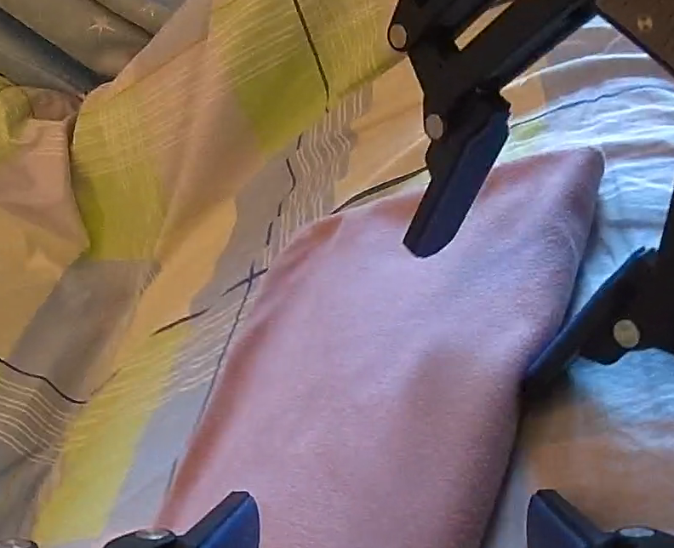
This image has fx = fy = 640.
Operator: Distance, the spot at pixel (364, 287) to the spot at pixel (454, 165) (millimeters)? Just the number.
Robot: 115
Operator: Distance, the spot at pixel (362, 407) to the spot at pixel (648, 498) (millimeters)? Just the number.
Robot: 106
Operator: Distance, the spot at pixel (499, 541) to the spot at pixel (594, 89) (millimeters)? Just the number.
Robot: 209
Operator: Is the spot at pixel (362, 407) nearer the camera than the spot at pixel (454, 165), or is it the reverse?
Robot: spot at pixel (454, 165)
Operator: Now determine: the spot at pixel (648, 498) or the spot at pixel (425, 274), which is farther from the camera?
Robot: spot at pixel (425, 274)
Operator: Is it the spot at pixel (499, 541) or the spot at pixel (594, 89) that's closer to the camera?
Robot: spot at pixel (499, 541)
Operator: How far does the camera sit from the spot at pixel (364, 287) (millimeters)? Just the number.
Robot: 259
